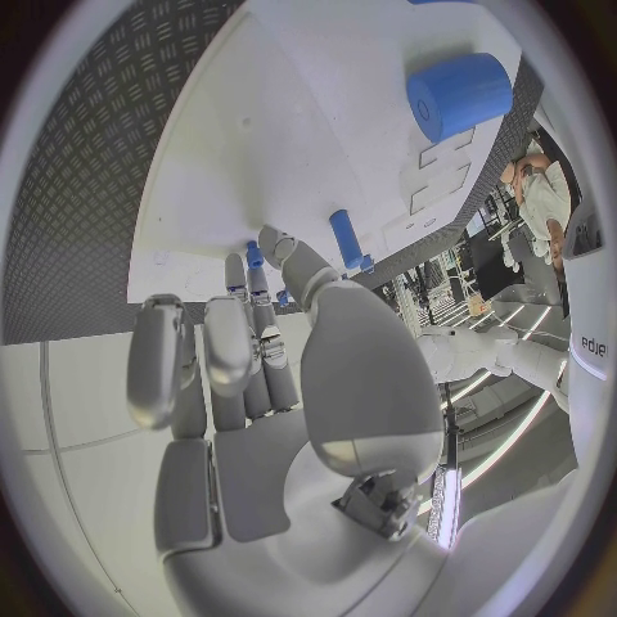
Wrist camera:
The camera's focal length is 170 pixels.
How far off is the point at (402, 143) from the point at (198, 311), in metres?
Approx. 0.305 m
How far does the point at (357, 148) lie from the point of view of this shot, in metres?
Approx. 0.092 m
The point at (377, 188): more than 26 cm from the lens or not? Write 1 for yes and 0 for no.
0
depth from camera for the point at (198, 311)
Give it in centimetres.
Approx. 24.9 cm
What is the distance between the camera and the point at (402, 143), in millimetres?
Approx. 91 mm
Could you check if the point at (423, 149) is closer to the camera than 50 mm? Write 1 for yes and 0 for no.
0
